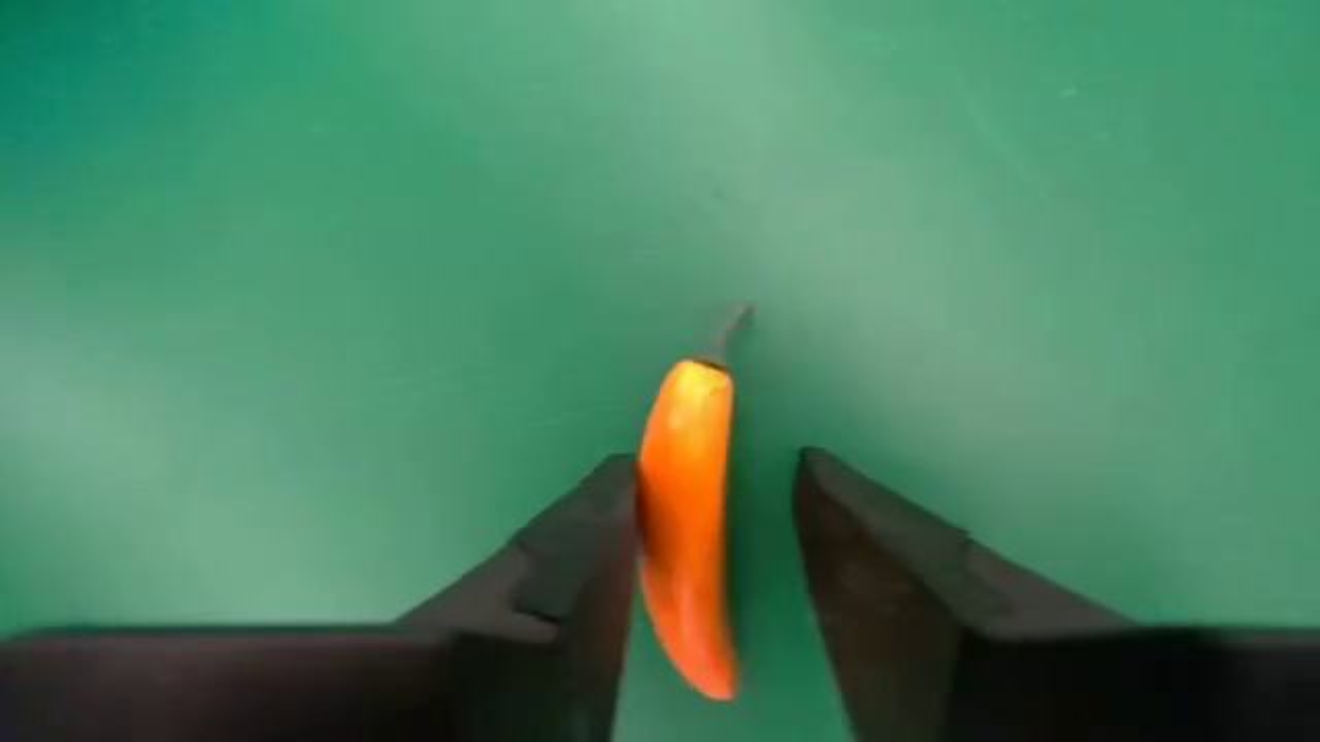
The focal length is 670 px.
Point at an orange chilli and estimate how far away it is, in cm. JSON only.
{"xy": [689, 516], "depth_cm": 10.0}
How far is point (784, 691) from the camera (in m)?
0.111
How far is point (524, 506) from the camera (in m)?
0.122
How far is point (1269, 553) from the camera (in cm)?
9.9
